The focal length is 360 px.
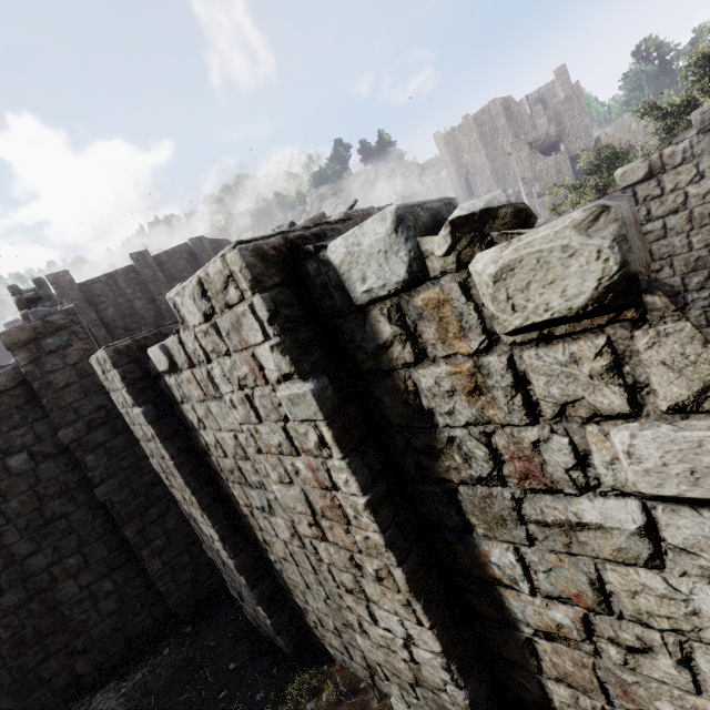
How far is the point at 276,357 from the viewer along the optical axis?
2.55 meters

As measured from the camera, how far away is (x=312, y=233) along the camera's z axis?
110 inches

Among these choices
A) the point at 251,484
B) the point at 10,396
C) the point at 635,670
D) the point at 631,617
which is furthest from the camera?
the point at 10,396

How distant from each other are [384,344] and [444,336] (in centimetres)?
45

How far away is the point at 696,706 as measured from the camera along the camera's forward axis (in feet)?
7.00

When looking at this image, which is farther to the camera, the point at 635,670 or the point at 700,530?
the point at 635,670

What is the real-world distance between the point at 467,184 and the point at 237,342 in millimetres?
67757

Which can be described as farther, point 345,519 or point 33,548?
point 33,548

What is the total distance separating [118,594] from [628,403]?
10570 millimetres

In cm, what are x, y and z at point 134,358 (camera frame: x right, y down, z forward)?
(-345, 6, 556)

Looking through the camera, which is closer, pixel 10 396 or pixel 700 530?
pixel 700 530

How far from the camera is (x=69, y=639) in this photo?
7559mm

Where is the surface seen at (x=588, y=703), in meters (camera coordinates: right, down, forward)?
(1.78, 2.65, 2.70)

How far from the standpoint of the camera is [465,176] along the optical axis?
60.0m

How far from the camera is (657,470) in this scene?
5.41 ft

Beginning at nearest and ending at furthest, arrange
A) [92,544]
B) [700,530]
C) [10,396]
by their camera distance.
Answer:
[700,530] → [10,396] → [92,544]

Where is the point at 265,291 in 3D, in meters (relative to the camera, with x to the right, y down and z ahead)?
(-0.60, -0.43, 2.39)

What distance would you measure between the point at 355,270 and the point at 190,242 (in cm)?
2944

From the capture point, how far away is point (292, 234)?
2652 millimetres

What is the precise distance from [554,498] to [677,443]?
2.55ft

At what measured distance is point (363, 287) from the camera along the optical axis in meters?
2.27

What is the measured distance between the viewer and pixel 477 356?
2.03 m

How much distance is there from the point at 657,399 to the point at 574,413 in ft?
1.14
